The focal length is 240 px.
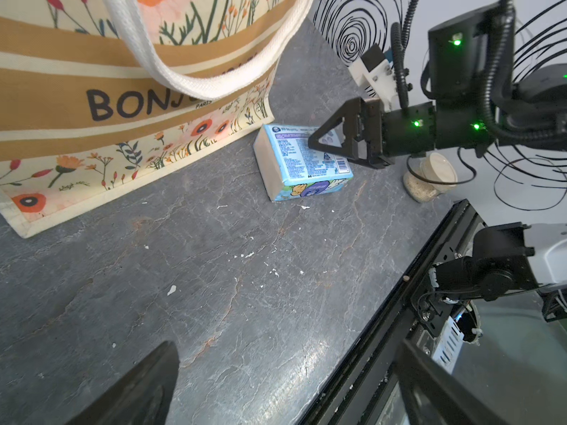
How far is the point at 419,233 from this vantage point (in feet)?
1.598

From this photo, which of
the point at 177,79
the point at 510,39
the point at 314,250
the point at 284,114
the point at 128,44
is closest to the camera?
the point at 128,44

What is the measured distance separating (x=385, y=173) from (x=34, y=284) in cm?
56.5

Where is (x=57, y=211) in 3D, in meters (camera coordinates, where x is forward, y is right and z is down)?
(0.247, -0.230, -0.001)

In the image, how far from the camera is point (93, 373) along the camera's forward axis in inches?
8.37

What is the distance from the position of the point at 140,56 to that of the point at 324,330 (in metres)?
0.322

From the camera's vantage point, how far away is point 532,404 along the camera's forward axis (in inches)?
15.98

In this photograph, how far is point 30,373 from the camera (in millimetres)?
198

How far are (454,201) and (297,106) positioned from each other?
1.632ft

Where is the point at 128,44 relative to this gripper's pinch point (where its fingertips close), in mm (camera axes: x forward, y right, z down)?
(34, -84, -135)

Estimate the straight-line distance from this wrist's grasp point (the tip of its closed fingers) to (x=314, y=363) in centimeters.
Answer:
23.7

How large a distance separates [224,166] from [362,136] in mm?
201

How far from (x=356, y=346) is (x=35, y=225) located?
38.8 centimetres

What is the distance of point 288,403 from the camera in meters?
0.263

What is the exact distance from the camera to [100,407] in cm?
6.2

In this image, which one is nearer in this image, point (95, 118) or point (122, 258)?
point (95, 118)

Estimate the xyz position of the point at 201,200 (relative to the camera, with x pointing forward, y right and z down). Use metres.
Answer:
(0.323, -0.111, -0.014)

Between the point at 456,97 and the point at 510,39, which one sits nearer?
the point at 510,39

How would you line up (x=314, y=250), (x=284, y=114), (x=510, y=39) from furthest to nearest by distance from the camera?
1. (x=284, y=114)
2. (x=314, y=250)
3. (x=510, y=39)

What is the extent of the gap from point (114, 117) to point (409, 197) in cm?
53.6

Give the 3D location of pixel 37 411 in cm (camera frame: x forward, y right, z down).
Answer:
(19.1, -19.6, 14.8)

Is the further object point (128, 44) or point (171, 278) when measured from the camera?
point (171, 278)

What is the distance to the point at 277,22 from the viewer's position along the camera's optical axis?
25.5 cm

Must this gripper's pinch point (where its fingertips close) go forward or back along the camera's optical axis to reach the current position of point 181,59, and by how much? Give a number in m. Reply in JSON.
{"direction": "forward", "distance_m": 0.085}

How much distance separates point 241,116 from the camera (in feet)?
1.294

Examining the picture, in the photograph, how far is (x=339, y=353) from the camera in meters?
0.310

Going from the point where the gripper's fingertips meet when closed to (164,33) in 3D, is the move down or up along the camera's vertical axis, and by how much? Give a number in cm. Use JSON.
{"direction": "up", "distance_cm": 16.0}
